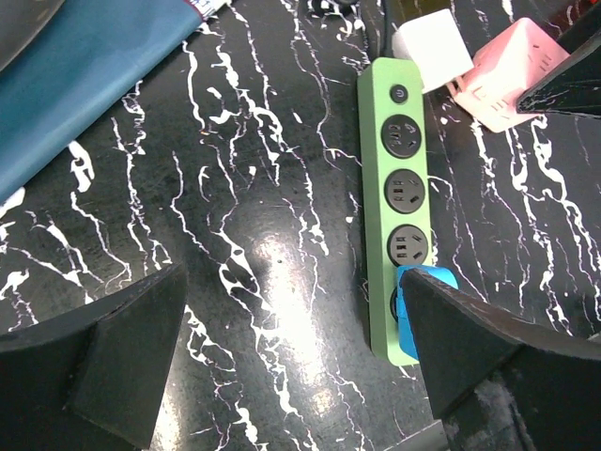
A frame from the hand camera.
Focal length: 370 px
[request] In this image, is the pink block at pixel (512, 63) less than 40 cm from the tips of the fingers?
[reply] yes
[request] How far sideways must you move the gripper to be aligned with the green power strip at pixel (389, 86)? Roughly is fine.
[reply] 7 cm to the right
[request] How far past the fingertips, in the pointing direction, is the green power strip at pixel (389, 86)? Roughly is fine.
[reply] 20 cm
